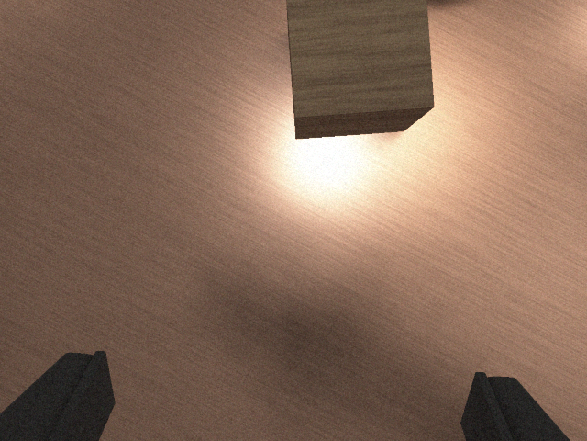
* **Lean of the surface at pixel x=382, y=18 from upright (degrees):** 90
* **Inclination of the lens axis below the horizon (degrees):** 90
